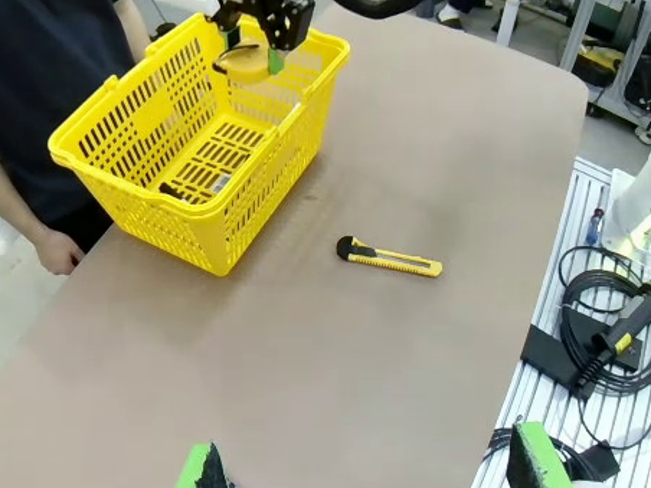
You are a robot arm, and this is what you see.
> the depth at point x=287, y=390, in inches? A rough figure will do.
23in
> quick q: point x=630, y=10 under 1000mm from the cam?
no
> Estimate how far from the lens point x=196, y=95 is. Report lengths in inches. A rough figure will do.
31in
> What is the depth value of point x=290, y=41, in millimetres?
521mm
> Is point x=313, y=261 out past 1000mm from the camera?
no
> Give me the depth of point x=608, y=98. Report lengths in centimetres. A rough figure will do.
217cm
